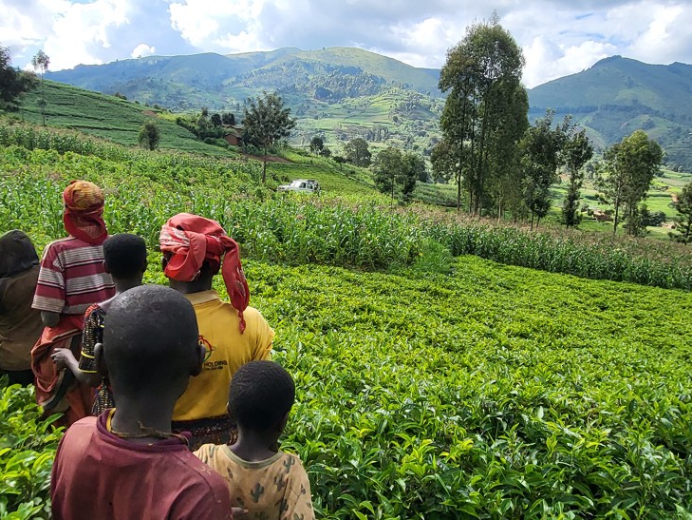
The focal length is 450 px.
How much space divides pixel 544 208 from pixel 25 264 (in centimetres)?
3040

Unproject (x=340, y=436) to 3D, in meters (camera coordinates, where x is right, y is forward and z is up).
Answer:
(-0.04, 2.84, -1.11)

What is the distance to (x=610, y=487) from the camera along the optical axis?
9.47ft

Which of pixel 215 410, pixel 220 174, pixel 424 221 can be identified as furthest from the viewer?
pixel 220 174

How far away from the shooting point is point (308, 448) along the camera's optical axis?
8.83 ft

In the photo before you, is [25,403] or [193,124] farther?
[193,124]

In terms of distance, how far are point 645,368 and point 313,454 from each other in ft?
20.7

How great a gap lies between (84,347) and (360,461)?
1.64 m

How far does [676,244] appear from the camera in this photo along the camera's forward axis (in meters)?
24.0

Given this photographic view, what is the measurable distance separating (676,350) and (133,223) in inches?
493

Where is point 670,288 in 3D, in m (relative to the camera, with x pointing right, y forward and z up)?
(12.09, 16.83, -1.06)

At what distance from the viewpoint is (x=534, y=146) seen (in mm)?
30802

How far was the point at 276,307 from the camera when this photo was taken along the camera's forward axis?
7538 millimetres

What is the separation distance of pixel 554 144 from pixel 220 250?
32856 mm

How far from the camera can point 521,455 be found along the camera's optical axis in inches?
119

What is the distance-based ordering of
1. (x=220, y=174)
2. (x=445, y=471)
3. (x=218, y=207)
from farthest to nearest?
1. (x=220, y=174)
2. (x=218, y=207)
3. (x=445, y=471)

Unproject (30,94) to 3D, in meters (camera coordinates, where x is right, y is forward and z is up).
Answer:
(-41.33, 59.46, 21.66)

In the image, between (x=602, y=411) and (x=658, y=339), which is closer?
(x=602, y=411)

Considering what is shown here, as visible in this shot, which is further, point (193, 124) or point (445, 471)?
point (193, 124)

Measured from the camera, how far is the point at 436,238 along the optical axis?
654 inches

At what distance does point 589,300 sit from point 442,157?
23473 millimetres

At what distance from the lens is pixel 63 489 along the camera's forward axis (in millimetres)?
1345

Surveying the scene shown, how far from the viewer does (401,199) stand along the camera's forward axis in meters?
40.1
